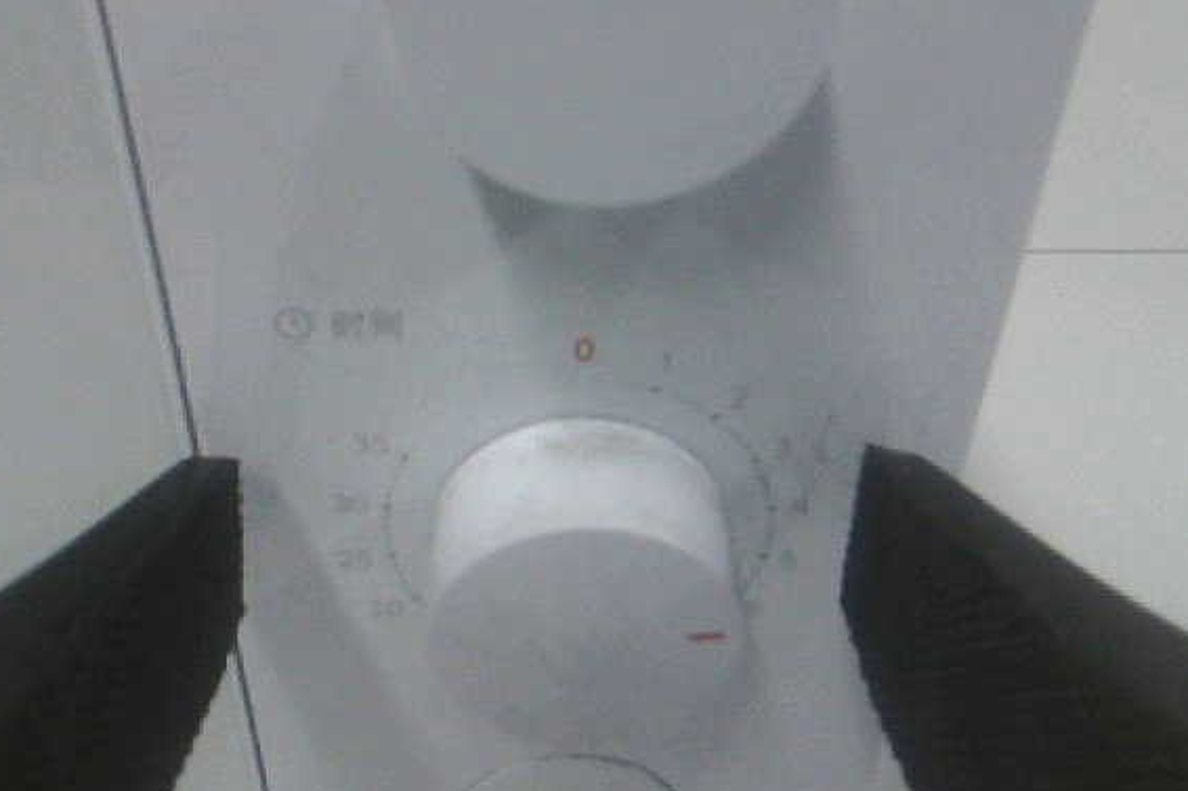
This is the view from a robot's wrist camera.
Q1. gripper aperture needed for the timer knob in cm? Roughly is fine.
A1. 3

